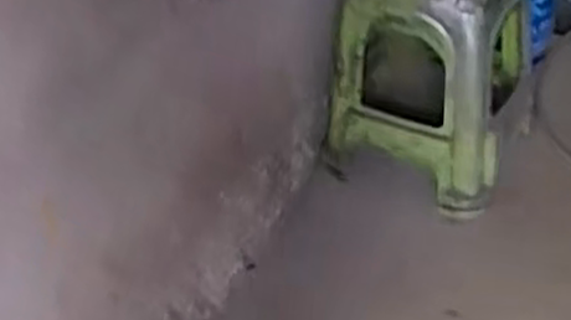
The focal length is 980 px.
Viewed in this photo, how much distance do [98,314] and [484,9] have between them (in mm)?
828

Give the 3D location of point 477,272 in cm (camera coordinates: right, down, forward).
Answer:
(35.5, 20.8, 179.0)

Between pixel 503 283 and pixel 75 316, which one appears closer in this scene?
pixel 75 316

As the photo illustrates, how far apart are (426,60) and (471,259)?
39.9 centimetres

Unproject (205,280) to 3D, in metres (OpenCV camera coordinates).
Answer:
(-0.139, 0.211, 1.719)

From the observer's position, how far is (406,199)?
190.0 cm

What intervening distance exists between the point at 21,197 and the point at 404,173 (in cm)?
83.4

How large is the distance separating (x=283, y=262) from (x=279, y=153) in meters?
0.25

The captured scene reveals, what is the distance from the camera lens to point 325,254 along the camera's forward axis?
2000 mm

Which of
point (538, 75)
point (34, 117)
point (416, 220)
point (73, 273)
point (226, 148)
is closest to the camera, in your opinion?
point (34, 117)

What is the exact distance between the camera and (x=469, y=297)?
5.767 ft

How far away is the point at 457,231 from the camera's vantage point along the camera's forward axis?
1.86m

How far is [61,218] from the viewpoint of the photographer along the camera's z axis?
4.364ft

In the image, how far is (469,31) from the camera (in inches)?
66.32

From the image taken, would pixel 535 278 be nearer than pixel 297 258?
Yes

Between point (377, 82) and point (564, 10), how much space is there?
733 millimetres

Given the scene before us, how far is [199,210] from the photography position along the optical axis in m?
1.62

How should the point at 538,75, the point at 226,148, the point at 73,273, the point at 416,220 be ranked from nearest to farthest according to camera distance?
the point at 73,273 → the point at 226,148 → the point at 416,220 → the point at 538,75

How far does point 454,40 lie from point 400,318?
51.2 cm

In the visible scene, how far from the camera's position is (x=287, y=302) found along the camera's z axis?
1.79 meters

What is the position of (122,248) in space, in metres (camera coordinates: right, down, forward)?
(-0.237, 0.129, 1.444)

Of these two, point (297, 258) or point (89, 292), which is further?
point (297, 258)

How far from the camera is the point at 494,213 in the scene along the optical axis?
1.86 m
